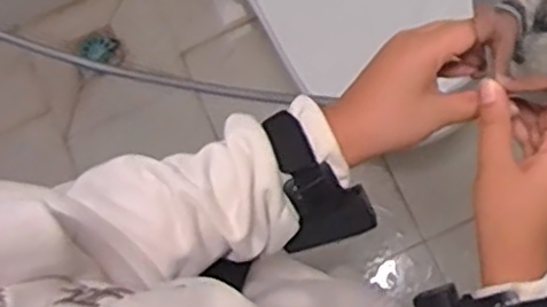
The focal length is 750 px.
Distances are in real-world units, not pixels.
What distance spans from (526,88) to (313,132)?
0.15 m

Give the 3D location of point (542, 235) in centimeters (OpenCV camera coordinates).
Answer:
(17.9, 5.5, 48.6)

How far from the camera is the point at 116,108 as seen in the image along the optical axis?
5.465ft

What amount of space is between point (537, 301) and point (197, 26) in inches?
51.22

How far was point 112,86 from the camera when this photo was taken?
5.429ft

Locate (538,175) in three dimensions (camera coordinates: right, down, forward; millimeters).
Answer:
(175, 15, 482)

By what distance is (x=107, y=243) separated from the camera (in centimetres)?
43.1

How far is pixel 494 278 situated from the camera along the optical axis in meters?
0.49

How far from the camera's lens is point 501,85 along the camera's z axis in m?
0.50

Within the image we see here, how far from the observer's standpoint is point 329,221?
21.66 inches

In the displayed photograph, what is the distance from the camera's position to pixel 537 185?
0.48 meters

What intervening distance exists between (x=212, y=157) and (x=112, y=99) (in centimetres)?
120.1

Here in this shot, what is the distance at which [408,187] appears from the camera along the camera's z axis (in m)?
1.51

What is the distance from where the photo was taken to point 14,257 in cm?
35.6

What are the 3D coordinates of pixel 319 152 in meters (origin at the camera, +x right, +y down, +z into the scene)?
(0.031, -0.001, 0.499)
